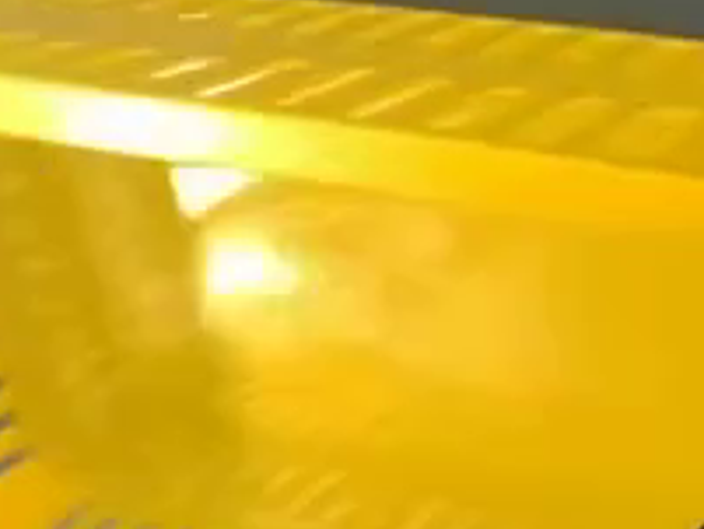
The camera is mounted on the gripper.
How far back from the lens is the spot at pixel x=78, y=197, in cm? ~18.7 cm
Does the photo show a yellow basket? yes
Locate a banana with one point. No banana in view, so I can't say.
